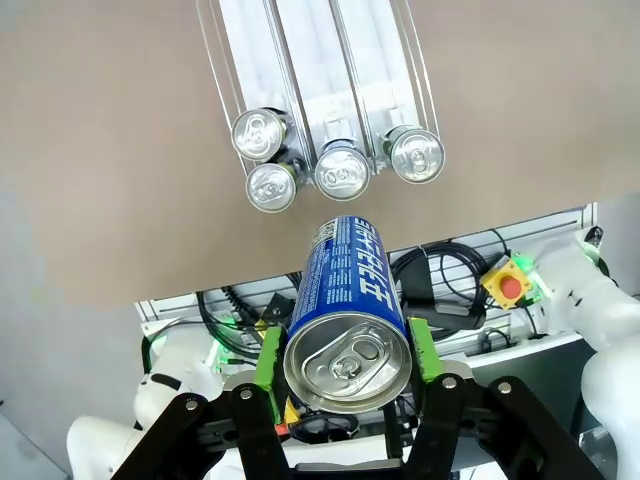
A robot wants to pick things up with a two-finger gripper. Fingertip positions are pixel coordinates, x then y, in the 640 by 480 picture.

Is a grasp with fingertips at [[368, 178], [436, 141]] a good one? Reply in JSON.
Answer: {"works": false, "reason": "blocked"}

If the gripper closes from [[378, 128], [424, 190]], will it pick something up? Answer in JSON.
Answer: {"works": true}

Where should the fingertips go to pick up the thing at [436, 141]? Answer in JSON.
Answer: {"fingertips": [[390, 180], [433, 123]]}

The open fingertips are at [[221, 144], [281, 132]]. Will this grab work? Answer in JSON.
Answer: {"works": false, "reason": "finger_hits_object"}

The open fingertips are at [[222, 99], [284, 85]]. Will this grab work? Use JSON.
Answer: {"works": false, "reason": "misses"}

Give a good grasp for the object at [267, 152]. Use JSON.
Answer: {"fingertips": [[242, 163], [299, 150]]}

